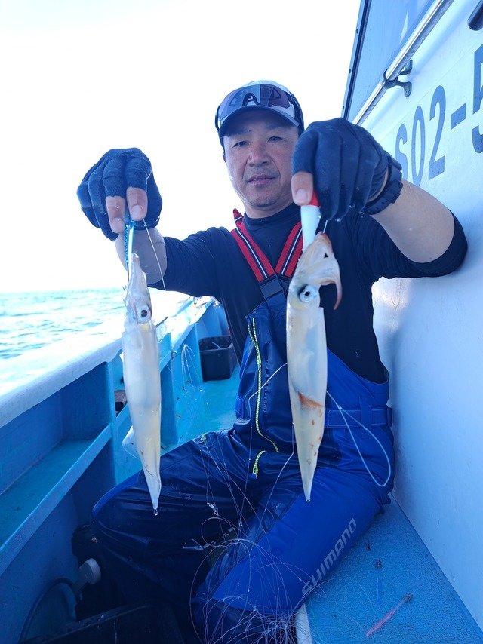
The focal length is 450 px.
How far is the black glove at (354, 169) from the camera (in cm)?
47.0
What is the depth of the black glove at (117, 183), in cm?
50.5
